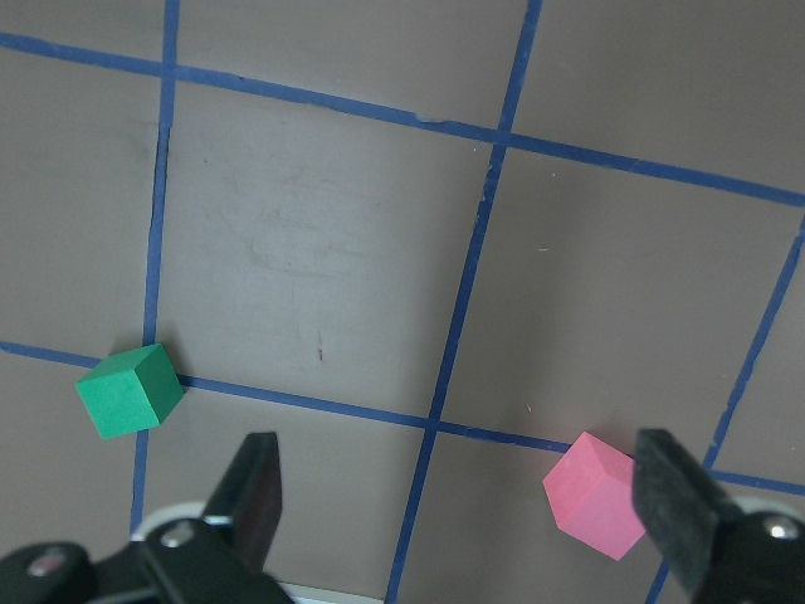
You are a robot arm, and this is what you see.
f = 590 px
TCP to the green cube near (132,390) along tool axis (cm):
25.7
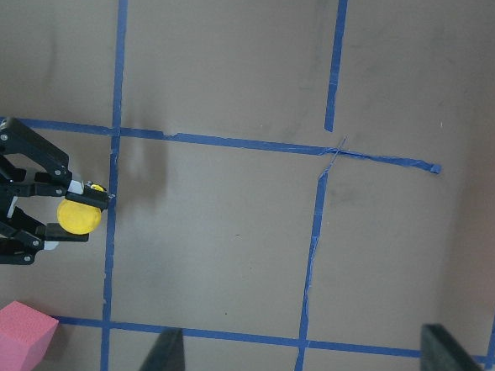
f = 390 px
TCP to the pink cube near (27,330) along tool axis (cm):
26.5
